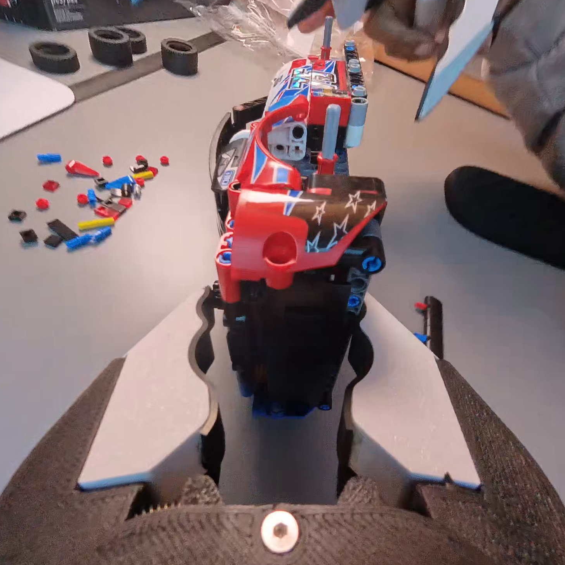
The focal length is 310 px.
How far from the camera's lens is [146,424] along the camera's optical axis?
6.8 centimetres

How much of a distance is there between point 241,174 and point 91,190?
0.200 metres

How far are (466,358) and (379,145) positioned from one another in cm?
30.2

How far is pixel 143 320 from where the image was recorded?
194mm

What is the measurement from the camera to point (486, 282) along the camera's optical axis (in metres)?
0.300

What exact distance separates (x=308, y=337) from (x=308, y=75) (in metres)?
0.118

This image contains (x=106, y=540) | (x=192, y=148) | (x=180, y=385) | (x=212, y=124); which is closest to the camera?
(x=106, y=540)

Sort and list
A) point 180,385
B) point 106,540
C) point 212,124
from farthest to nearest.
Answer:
point 212,124
point 180,385
point 106,540

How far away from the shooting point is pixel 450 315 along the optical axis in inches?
10.30

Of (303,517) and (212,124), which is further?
(212,124)

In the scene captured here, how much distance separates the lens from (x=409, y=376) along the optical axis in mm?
83

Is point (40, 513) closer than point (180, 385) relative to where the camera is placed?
Yes

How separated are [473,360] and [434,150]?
0.332 metres

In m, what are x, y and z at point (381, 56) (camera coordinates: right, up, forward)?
(0.180, 0.404, 0.625)

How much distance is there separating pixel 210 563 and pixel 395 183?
39.5 cm

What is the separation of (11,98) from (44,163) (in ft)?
0.312

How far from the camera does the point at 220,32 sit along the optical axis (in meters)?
0.514

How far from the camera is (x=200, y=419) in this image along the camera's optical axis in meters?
0.070

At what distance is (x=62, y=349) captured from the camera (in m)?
0.171

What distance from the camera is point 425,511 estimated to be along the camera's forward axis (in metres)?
0.053

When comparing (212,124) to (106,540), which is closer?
(106,540)

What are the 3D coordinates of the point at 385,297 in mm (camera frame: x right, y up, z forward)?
(84, -15, 257)

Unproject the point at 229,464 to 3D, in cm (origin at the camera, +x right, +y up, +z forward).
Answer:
(-2.8, -9.6, 15.2)
